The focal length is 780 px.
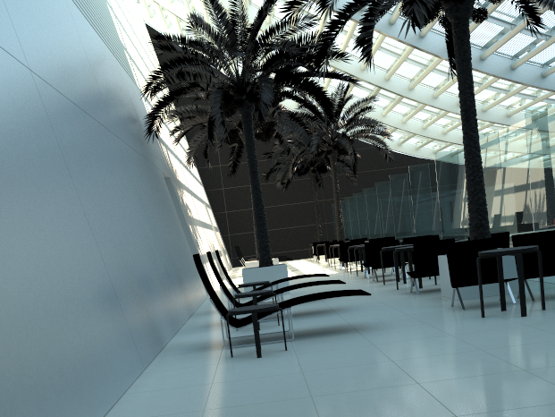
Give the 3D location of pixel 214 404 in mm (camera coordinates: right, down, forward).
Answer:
(-498, 1516, 5937)

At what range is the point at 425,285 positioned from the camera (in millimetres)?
14824

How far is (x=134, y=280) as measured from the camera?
9.70 metres

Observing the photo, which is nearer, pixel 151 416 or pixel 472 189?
pixel 151 416

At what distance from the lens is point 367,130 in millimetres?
30176

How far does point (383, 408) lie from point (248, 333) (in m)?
5.50

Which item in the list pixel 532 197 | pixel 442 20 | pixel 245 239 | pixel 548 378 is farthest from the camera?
pixel 245 239

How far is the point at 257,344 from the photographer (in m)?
8.10

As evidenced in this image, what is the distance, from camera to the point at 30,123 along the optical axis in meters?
7.38

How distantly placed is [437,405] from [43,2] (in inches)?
324

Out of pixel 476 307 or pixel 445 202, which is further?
pixel 445 202

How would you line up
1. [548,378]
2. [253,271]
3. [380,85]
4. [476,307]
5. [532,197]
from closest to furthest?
[548,378] < [476,307] < [532,197] < [253,271] < [380,85]

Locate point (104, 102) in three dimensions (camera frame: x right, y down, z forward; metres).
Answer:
(-2.85, -1.70, 13.34)

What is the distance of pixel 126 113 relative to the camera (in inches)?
642

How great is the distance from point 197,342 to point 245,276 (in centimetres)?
692

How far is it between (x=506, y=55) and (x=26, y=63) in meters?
18.6

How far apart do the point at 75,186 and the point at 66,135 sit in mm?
860

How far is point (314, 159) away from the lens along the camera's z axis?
39.2 meters

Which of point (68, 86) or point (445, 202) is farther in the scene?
point (445, 202)

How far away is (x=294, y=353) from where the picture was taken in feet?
26.5

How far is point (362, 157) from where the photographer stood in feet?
140

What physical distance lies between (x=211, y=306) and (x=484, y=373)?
10.7 meters

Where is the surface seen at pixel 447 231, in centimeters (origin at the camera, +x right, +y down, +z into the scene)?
(372, 51, 1722)
